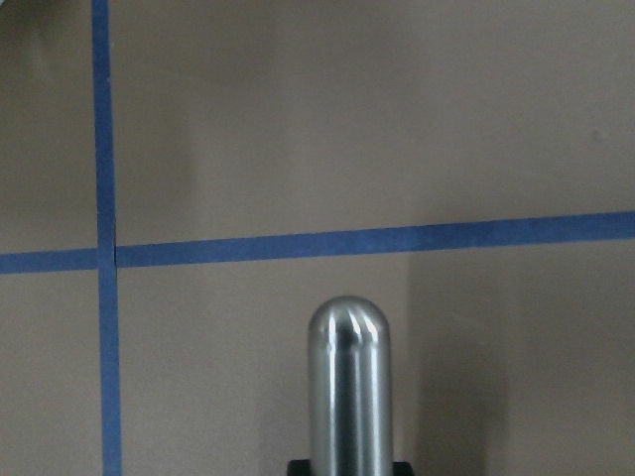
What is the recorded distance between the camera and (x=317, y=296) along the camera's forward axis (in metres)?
0.187

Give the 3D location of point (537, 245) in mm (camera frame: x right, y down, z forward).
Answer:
(80, 2, 169)

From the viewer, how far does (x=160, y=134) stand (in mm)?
209

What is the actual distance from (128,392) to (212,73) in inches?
5.75

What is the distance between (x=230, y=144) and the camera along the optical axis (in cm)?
20.1

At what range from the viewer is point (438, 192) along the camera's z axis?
178mm

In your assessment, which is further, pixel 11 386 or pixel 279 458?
pixel 11 386

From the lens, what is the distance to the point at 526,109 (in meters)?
0.172

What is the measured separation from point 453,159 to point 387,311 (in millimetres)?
64

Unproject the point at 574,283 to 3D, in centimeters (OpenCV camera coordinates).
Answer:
(9.2, 1.5, 16.5)

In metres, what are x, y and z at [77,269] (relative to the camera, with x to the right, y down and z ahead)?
(-0.112, 0.013, 0.215)

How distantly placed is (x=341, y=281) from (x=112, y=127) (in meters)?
0.130

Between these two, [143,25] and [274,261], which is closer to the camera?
[274,261]

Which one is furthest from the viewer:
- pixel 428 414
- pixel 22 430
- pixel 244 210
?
pixel 22 430

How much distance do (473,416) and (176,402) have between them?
122 mm

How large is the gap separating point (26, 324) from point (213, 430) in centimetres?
10.8

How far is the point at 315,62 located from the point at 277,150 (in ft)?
0.130

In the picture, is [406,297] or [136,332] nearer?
[406,297]

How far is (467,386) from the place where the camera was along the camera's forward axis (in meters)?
0.171

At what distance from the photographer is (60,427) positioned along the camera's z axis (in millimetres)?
212

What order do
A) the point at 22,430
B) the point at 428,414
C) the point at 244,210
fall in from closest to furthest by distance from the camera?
the point at 428,414 < the point at 244,210 < the point at 22,430

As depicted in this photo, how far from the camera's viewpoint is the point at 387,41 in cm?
18.7

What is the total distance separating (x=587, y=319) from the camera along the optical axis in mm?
163
